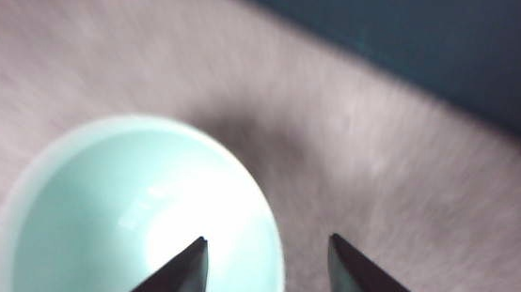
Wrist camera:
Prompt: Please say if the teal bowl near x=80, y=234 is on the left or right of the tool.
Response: Left.

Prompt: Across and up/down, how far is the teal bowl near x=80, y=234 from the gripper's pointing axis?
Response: Left 3.5 in, then down 1.6 in.

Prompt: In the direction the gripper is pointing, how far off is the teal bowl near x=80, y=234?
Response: 2.8 in.

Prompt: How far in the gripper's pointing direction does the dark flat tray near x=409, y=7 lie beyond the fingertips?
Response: 4.4 in.

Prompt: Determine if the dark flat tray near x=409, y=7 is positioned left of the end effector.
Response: No.

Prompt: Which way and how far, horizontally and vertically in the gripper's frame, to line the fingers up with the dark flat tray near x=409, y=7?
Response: Right 2.7 in, then up 2.4 in.

